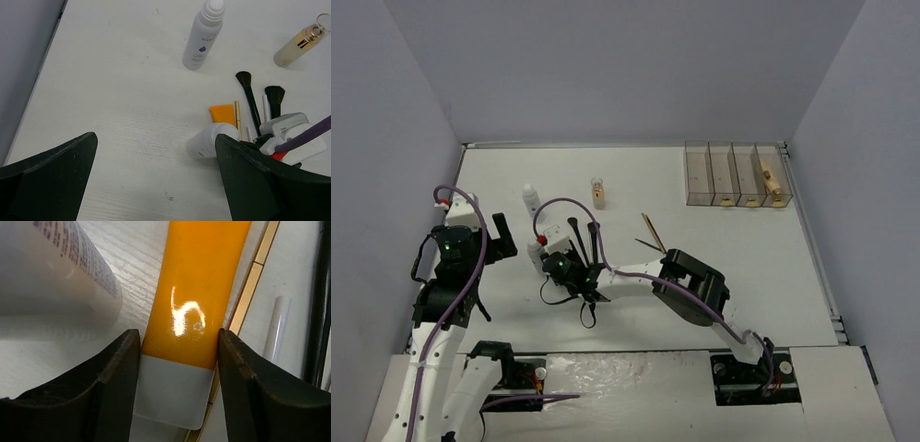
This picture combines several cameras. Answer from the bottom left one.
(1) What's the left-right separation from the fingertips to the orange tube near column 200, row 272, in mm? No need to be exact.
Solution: right 10
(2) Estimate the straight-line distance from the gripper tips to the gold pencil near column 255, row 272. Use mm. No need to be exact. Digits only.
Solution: 52
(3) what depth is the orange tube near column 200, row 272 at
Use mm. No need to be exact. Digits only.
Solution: 144
